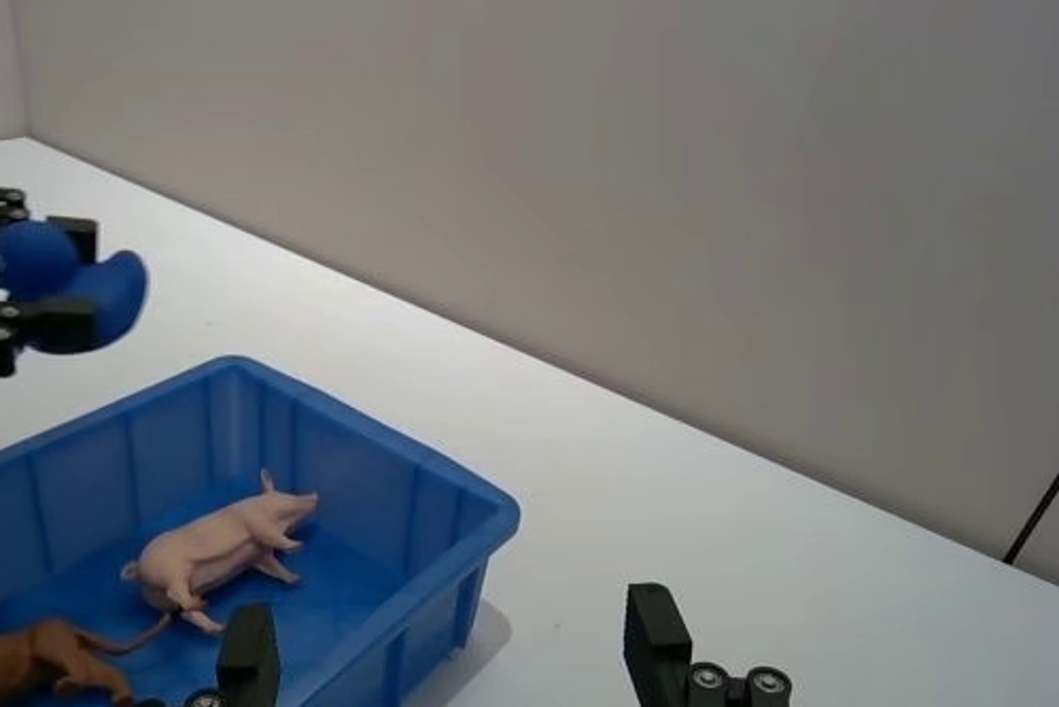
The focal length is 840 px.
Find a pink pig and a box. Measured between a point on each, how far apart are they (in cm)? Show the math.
Pink pig: at (198, 557), depth ≈ 35.8 cm
Box: at (18, 540), depth ≈ 34.8 cm
Gap in the image plane ≈ 7.4 cm
Depth gap = 35.8 - 34.8 = 1.0 cm
Total distance = √(gap in the image plane² + depth gap²) = √(7.4² + 1.0²) = 7.5 cm
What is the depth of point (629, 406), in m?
0.563
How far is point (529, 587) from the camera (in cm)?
40.7
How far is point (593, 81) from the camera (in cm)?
51.0
